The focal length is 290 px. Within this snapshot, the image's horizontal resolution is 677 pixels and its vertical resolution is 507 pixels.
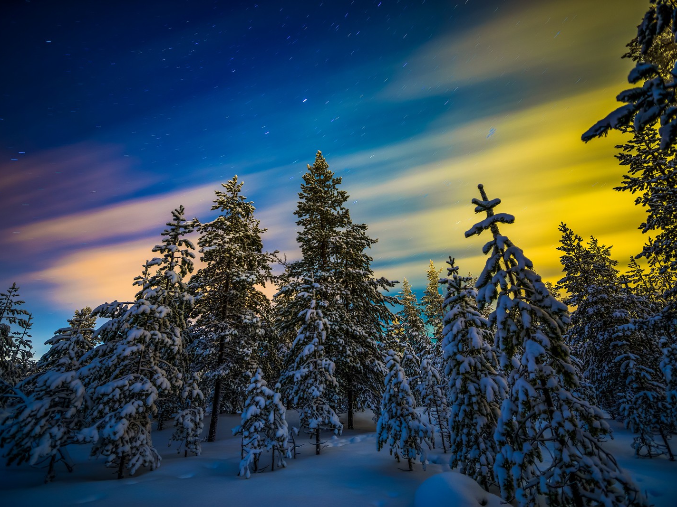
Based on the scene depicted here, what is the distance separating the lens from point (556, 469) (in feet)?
19.2

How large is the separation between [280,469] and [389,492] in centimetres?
442

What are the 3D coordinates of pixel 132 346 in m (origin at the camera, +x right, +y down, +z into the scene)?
(-7.51, 3.40, 10.43)

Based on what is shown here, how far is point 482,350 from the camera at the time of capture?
9559 mm

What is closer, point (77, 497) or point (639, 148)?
point (77, 497)

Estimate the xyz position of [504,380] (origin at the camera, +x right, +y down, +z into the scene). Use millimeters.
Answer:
(5555, 4268, 9696)

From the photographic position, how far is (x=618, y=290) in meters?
18.5

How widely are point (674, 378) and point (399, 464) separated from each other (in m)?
12.3

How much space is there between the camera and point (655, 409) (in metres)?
13.9

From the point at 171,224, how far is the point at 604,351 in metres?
24.3

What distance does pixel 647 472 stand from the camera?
12.4 meters

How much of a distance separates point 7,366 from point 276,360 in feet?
84.5

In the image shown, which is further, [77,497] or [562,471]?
[77,497]

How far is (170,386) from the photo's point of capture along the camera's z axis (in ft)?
37.1

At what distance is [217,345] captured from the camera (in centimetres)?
1782

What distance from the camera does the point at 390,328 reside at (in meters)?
20.4

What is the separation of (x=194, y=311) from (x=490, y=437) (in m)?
16.1

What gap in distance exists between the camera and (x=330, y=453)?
42.7ft

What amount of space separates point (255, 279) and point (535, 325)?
14.5 metres

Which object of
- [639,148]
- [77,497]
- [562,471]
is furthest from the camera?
[639,148]

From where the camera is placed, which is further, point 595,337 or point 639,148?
point 595,337

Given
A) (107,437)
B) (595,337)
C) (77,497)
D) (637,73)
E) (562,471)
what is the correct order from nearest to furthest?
(637,73) → (562,471) → (77,497) → (107,437) → (595,337)

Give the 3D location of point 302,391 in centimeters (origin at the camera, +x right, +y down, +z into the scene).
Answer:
(-173, 654, 1352)
